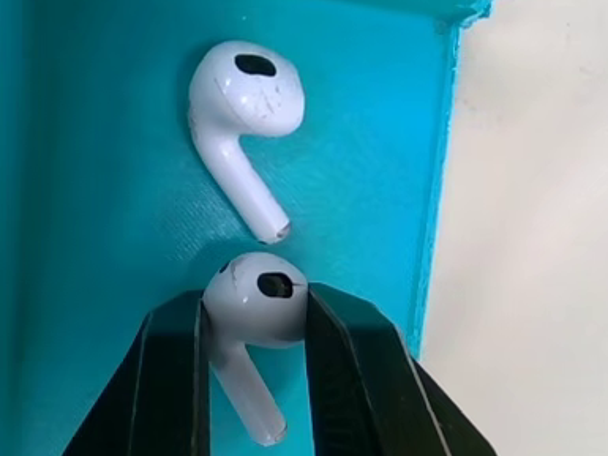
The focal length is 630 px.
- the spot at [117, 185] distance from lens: 10.9 centimeters
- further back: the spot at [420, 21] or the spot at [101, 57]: the spot at [420, 21]
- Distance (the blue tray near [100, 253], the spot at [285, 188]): 3.7 centimeters
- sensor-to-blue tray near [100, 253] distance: 10.9 centimeters
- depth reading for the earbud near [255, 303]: 9.2 centimeters
